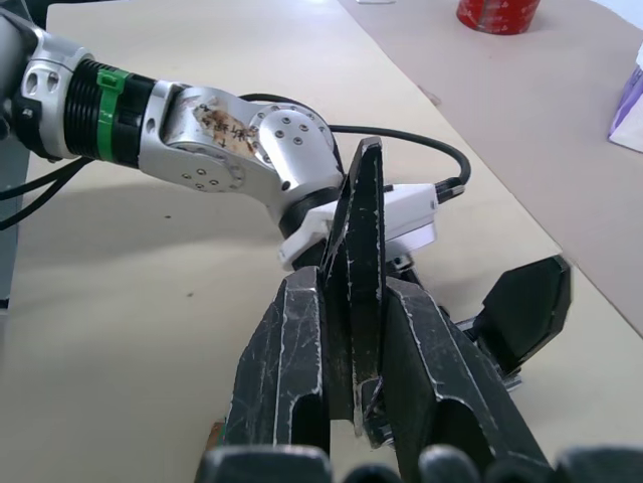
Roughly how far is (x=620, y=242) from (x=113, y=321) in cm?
38.3

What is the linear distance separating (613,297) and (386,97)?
0.29 metres

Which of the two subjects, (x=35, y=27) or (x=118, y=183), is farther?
(x=118, y=183)

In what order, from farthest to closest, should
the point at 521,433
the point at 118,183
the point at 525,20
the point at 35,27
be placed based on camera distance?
the point at 525,20
the point at 118,183
the point at 35,27
the point at 521,433

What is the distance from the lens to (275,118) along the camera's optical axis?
0.806 feet

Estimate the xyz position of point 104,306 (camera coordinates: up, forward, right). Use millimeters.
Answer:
(-44, 249, -137)

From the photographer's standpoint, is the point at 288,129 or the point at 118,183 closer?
the point at 288,129

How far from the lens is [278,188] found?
0.788 ft

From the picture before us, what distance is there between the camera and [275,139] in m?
0.24

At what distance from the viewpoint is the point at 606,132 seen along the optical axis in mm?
422

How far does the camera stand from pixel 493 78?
0.48 m

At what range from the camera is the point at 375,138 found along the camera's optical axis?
86 mm

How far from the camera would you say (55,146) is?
0.24 metres

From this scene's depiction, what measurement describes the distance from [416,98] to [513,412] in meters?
0.43

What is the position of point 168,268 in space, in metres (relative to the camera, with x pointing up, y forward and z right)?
(-0.021, 0.269, -0.104)

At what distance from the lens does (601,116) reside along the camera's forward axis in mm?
442

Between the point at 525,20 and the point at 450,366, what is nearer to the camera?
the point at 450,366

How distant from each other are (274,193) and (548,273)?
0.516ft

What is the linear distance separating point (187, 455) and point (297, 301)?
169 millimetres

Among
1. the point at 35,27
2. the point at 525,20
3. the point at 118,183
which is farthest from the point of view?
the point at 525,20

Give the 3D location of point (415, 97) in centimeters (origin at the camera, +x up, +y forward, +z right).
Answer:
(15.8, 44.1, 10.8)

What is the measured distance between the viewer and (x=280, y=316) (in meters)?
0.07

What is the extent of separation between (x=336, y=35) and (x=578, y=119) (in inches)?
12.48
